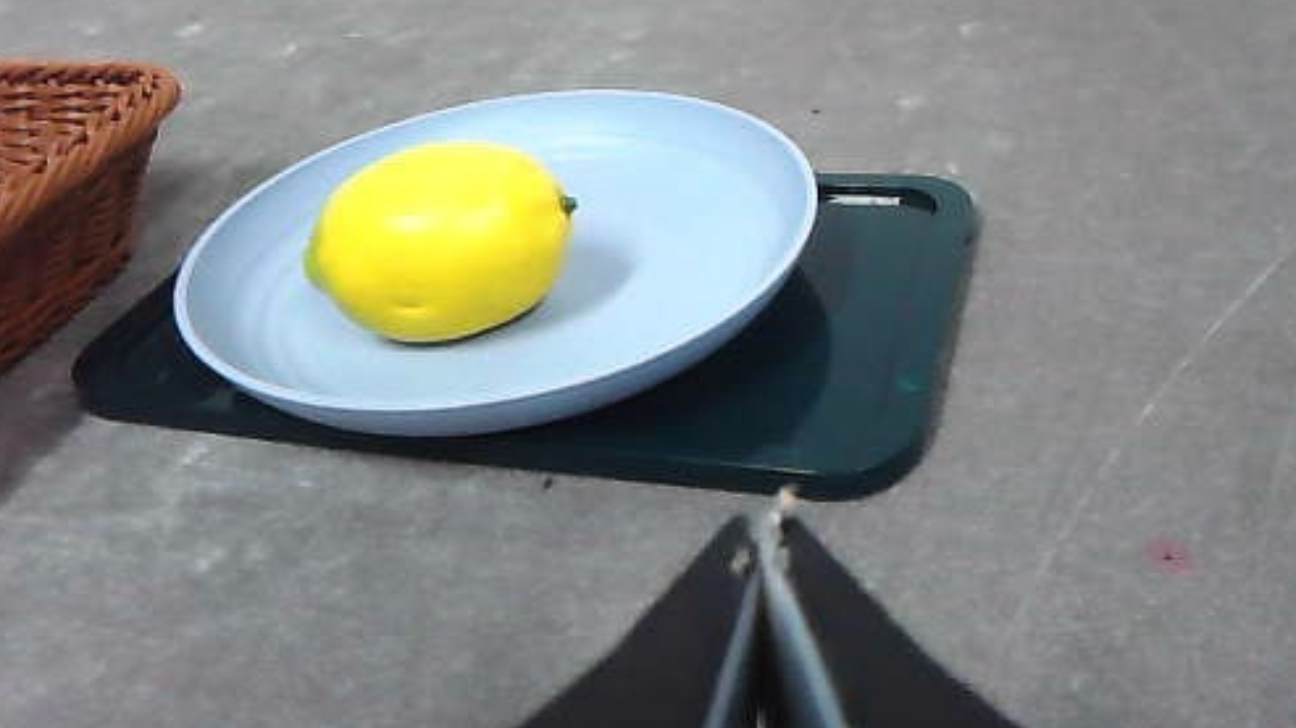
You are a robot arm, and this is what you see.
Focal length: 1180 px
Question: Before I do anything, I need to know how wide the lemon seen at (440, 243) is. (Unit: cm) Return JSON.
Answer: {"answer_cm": 7.5}

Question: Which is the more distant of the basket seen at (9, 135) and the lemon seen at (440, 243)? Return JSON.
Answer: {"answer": "basket"}

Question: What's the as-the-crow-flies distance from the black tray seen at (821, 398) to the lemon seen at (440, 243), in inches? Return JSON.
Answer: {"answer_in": 4.6}

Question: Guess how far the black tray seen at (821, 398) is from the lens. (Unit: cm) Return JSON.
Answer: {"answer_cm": 33.5}

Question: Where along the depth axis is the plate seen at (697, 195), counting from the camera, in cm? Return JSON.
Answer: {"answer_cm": 41.6}

